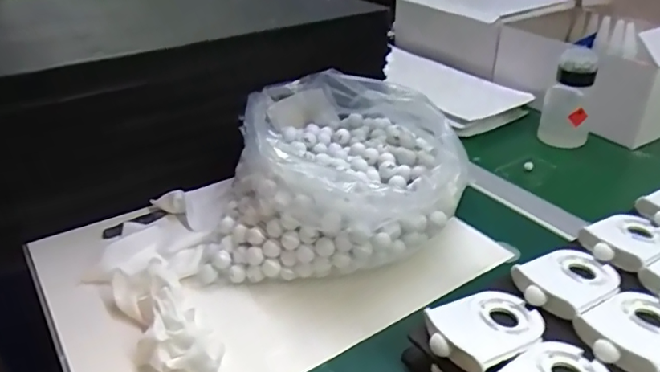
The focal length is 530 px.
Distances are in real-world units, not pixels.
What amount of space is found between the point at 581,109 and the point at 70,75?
0.58m

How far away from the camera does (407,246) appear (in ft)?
1.50

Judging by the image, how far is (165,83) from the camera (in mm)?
508

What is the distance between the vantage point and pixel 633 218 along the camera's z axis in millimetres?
497

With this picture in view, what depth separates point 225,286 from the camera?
46.0 cm

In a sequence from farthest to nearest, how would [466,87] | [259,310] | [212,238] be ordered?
[466,87] > [212,238] > [259,310]

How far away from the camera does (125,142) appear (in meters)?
0.55

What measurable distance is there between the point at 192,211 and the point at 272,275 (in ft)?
0.45

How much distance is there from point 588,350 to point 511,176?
1.020 ft

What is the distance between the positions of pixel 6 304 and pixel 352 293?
2.211ft

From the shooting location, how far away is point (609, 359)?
35.0 cm

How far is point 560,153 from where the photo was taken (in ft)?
2.43

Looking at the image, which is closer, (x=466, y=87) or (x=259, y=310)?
(x=259, y=310)

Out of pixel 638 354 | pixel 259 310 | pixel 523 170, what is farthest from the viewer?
pixel 523 170

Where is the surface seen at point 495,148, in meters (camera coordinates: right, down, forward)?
(0.228, -0.052, 0.732)

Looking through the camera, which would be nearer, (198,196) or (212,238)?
(212,238)

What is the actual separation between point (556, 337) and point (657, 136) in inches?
19.27

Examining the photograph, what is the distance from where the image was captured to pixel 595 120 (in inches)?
27.60

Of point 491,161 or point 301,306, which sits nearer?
point 301,306

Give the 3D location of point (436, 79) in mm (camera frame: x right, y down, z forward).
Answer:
(170, -170, 846)

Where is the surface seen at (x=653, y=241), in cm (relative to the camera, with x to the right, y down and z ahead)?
(28.4, 4.9, 46.6)

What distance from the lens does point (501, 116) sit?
0.76 meters

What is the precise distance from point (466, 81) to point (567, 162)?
0.685ft
